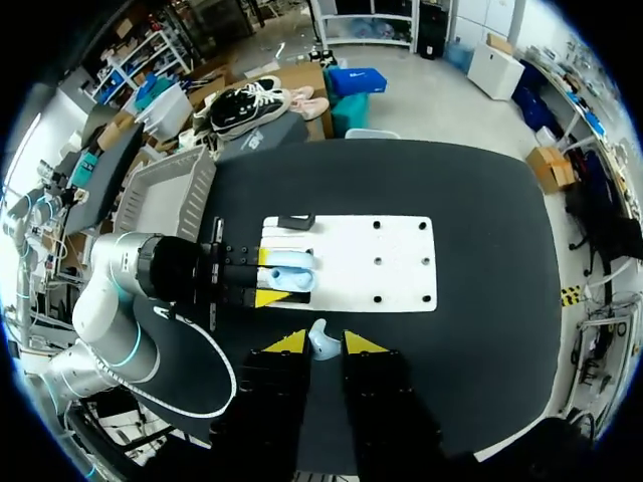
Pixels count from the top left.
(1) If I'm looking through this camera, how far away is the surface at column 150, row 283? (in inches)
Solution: 5.8
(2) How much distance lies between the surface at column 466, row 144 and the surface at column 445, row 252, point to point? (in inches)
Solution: 59.3
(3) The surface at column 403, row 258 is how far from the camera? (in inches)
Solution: 12.9
